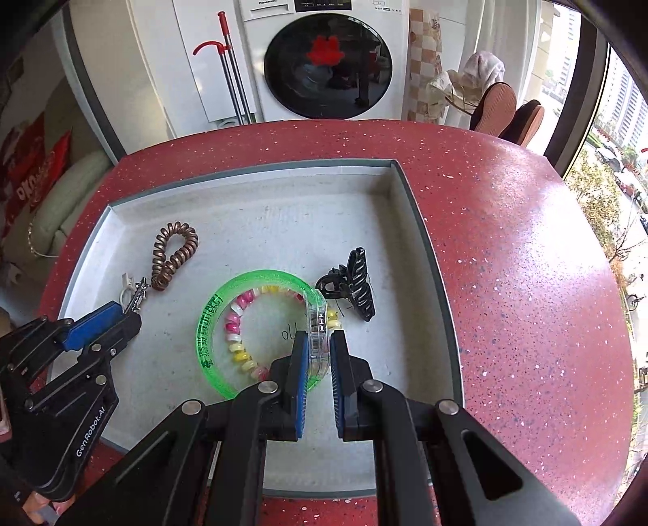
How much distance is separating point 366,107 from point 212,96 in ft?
2.19

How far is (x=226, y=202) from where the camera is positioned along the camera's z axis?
0.662 feet

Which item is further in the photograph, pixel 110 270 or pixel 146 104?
pixel 146 104

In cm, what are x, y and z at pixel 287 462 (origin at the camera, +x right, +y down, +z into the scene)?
(-1.6, 10.1, 10.8)

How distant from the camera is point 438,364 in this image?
4.48 inches

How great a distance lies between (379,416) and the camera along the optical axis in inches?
2.52

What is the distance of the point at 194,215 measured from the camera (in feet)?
0.66

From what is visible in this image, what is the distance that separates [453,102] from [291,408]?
886 mm

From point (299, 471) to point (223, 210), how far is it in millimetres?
204

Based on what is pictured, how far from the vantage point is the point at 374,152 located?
0.786 ft

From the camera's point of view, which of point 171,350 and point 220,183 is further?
point 220,183

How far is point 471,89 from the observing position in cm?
50.7

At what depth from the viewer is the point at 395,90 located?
2.560 ft

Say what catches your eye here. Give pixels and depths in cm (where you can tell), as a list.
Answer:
- bangle (210, 323)
- tabletop (526, 263): 15.9 cm
- bead bracelet (237, 323)
- coil hair tie (174, 255)

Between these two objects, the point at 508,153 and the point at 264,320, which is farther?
the point at 508,153

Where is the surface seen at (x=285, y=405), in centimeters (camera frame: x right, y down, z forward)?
(-1.0, 4.0, 7.0)

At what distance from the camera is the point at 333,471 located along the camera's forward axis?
4.09 inches

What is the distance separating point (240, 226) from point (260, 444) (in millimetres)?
167
